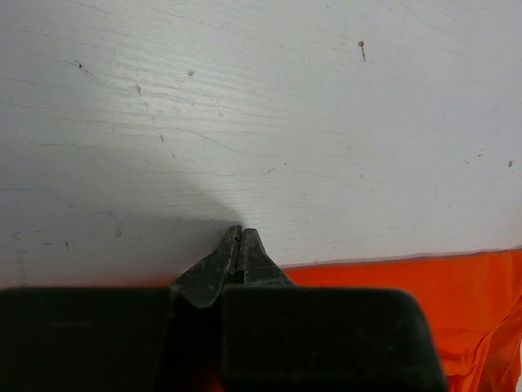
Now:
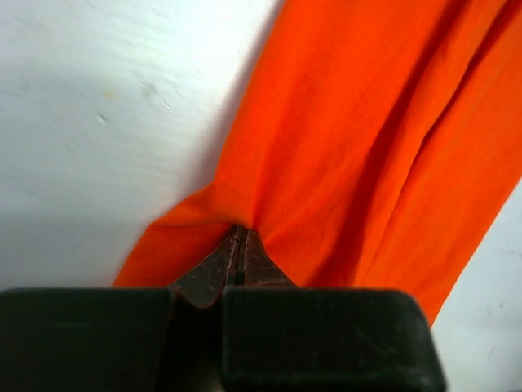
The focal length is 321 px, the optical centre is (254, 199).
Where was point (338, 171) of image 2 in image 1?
out of view
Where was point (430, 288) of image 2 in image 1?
out of view
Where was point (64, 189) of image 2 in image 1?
out of view
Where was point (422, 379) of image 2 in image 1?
on the gripper
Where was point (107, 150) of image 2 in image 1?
out of view
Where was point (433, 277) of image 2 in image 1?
out of view
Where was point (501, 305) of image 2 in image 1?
out of view
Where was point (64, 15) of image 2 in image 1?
out of view
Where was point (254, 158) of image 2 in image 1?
out of view
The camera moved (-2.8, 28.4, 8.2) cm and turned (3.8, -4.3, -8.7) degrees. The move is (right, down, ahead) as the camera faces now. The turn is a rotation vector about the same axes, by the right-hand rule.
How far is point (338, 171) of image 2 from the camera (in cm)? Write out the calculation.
Match in image 1: out of view, so can't triangulate
Depth ≈ 15.5 cm
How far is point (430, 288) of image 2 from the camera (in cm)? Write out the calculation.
Match in image 1: out of view, so can't triangulate
Depth ≈ 22.1 cm
